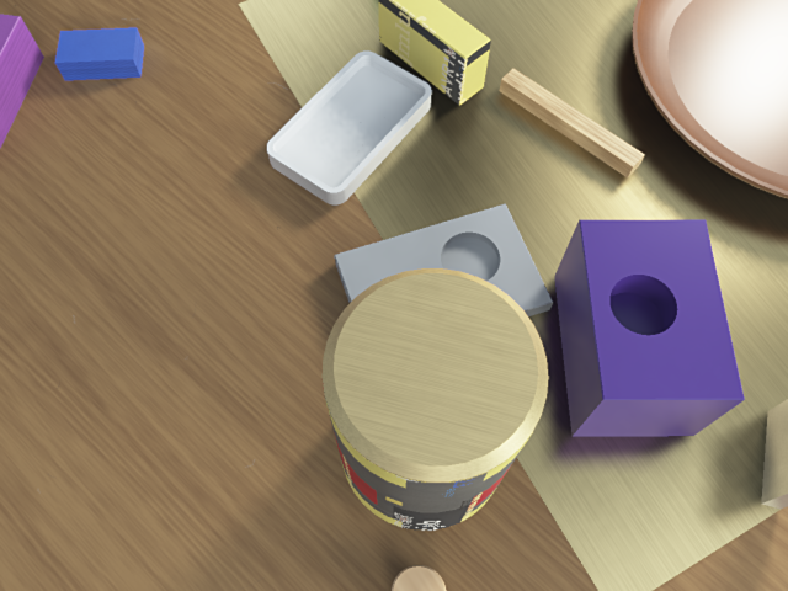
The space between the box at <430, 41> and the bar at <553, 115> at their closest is 0.9 centimeters.
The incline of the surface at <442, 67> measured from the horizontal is 90 deg.
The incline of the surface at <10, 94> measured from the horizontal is 90 deg.
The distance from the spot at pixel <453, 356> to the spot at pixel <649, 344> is 10.4 centimeters.
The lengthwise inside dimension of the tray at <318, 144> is 8.3 centimeters.
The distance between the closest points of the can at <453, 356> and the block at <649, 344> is 3.2 centimeters.
